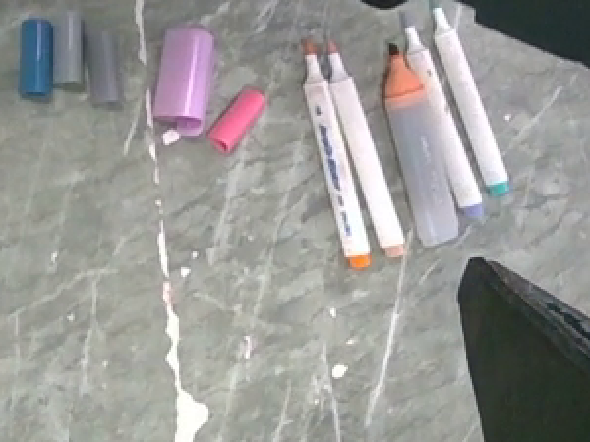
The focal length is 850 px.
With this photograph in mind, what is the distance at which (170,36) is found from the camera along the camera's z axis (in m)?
0.362

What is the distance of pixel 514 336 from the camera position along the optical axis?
0.120 meters

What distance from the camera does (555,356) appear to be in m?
0.104

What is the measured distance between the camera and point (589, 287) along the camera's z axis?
0.511 metres

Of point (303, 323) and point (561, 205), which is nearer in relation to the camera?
point (303, 323)

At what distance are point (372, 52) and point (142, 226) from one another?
15.1 centimetres

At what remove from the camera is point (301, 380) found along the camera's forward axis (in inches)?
16.17

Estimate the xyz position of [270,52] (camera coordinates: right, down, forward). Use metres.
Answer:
(-0.012, -0.080, 0.399)

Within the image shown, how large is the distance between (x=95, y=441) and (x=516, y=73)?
0.978 feet

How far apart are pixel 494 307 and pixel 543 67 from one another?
1.282 ft

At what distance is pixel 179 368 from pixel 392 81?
175 mm

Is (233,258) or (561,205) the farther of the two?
(561,205)

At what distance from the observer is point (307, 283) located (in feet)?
1.348

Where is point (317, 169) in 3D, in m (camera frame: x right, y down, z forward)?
(0.011, -0.025, 0.414)

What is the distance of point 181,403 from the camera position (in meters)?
0.379

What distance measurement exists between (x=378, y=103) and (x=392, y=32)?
0.038 m

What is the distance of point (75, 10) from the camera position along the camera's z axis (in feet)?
1.151

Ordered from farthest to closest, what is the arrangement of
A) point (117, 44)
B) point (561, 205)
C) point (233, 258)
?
point (561, 205) > point (233, 258) > point (117, 44)

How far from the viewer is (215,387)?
0.387 metres

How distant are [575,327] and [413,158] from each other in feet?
1.069

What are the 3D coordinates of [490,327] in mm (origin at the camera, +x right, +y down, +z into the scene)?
(30, 16, 132)

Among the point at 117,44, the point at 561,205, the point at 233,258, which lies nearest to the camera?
the point at 117,44
